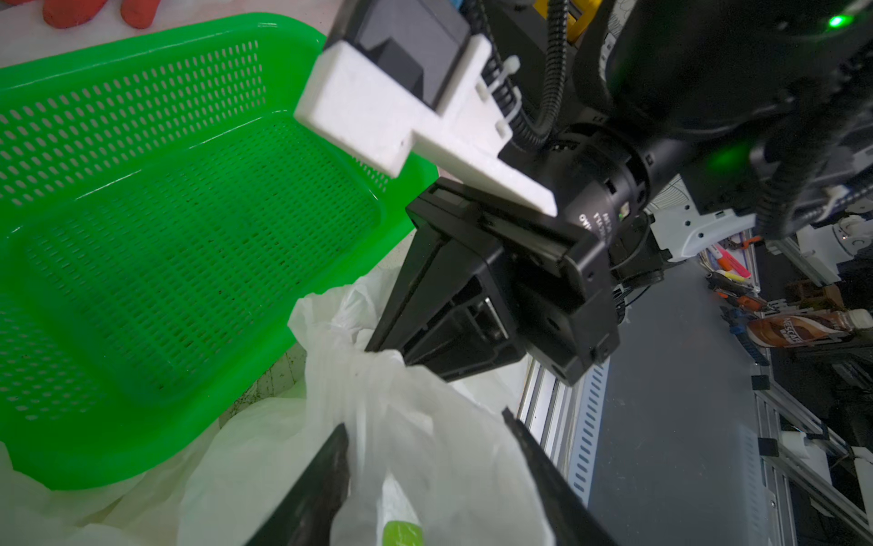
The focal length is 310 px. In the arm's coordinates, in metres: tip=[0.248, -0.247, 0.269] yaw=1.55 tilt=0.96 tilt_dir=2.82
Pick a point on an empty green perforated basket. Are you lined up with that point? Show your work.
Empty green perforated basket: at (141, 237)
Going straight down, the gripper lands at: (333, 423)
Gap right in the image ≈ -0.197 m
Gap up in the image ≈ 0.152 m
Image right, in the arm's axes = (cos(yaw), sin(yaw)) = (cos(1.55), sin(1.55)) = (0.021, 1.000)
Image up, in the arm's axes = (-sin(yaw), cos(yaw)) = (-1.000, 0.021)
Move = gap right × image right + gap up × image up = -0.197 × (0.021, 1.000) + 0.152 × (-1.000, 0.021) = (-0.156, -0.194) m
Target = tip + move = (0.248, -0.247) + (-0.156, -0.194) = (0.092, -0.441) m
Length of the move = √((-0.156)² + (-0.194)²) = 0.249 m
Lined up (within 0.02 m)? 0.249 ≥ 0.02, so no
